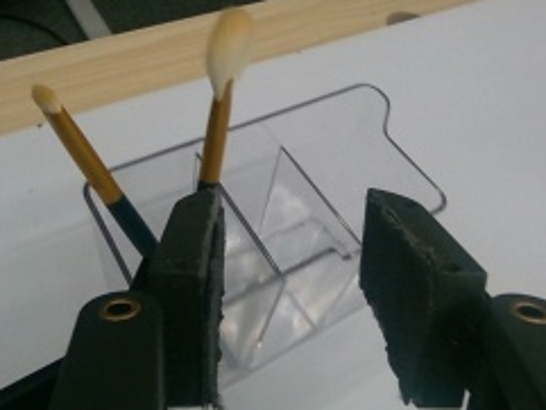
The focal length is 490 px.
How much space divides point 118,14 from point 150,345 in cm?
154.8

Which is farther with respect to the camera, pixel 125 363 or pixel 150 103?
pixel 150 103

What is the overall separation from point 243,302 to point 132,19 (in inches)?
57.44

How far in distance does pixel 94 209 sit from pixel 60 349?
0.10 metres

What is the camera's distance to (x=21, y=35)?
1.31 metres

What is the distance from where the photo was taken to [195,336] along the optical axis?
0.250ft

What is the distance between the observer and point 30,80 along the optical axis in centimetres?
35.1

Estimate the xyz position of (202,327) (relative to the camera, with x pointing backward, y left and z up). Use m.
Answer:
(-0.076, 0.011, -0.019)

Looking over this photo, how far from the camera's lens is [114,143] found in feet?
0.98

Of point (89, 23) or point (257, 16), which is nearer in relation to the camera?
point (257, 16)

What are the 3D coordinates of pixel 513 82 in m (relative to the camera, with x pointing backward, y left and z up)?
(-0.403, -0.193, 0.099)

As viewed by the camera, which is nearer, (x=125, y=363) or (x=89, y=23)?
(x=125, y=363)

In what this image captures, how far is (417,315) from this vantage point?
0.08 metres

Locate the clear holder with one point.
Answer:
(304, 234)

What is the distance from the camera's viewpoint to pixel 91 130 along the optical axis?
304 mm

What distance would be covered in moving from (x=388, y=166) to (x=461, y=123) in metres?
0.17

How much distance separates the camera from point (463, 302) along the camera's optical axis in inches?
2.97

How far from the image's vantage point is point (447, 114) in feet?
1.20
